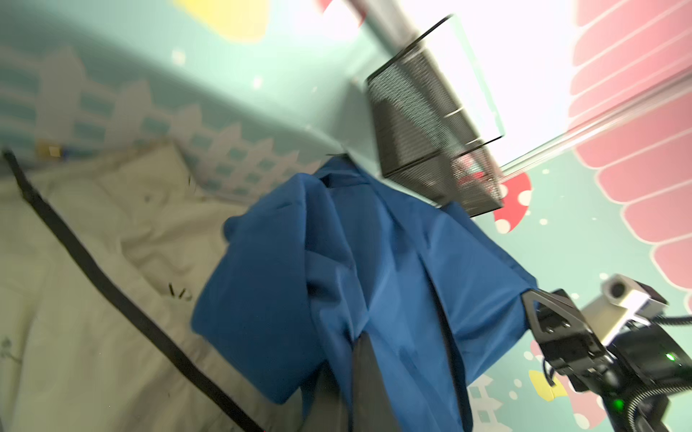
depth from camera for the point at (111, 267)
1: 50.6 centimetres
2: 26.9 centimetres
2
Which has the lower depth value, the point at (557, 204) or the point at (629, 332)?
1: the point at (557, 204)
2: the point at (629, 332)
2
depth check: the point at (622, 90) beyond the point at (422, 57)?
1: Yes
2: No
1
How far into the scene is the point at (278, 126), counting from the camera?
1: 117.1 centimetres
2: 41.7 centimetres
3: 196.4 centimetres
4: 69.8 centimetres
2
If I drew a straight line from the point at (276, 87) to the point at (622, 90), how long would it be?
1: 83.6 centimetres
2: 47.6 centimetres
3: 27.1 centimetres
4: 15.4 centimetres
1
